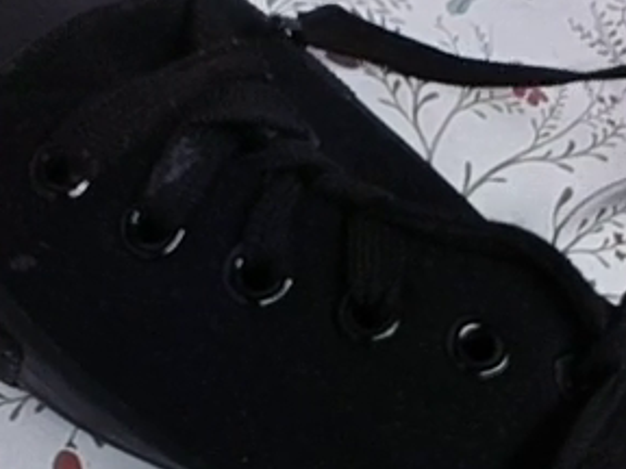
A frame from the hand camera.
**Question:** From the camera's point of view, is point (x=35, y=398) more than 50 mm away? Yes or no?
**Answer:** Yes

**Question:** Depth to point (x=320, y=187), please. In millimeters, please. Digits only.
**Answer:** 106

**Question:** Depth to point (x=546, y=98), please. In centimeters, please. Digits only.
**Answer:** 22.2

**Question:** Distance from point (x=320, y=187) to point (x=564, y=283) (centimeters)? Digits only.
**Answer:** 3.7

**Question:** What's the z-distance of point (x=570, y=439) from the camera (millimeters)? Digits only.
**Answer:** 91

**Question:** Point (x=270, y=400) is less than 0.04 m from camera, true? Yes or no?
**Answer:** No

